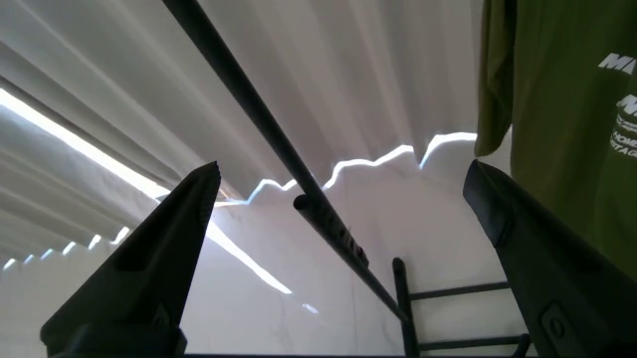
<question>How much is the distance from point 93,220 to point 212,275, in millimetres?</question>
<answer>about 765 mm</answer>
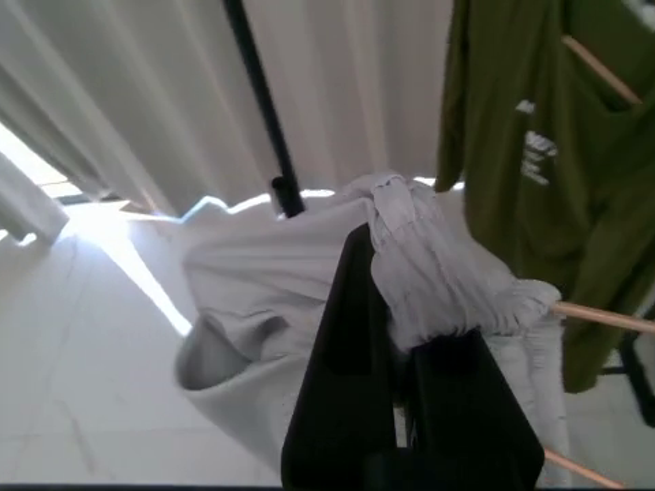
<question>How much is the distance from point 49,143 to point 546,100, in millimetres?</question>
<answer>about 1525 mm</answer>
